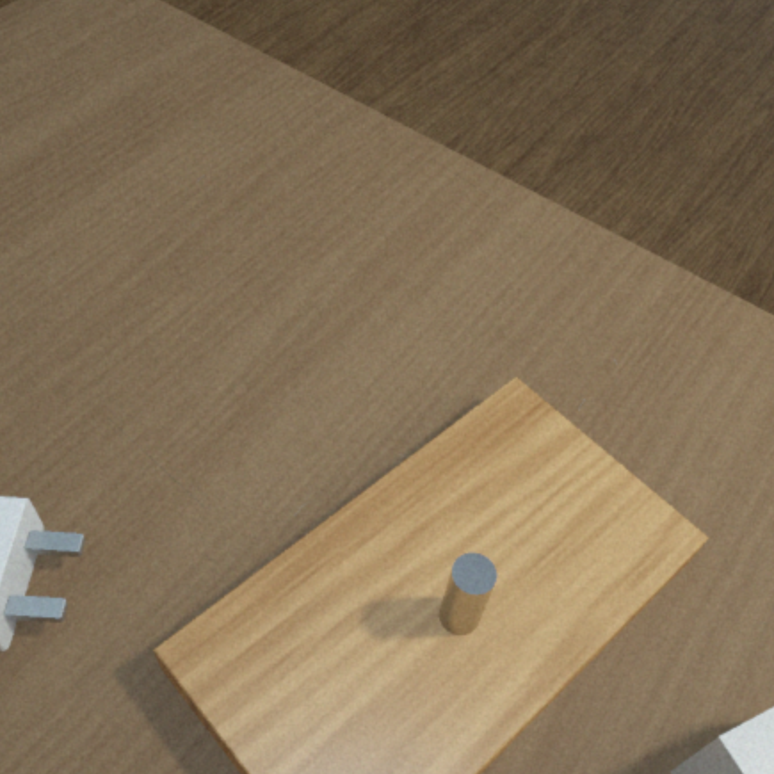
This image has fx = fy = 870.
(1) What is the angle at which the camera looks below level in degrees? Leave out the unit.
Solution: 53
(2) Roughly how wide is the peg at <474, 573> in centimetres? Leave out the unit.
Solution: 1.3
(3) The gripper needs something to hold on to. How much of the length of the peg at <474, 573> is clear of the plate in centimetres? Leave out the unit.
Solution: 3.0
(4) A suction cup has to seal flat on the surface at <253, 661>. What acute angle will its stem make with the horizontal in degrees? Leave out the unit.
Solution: 90
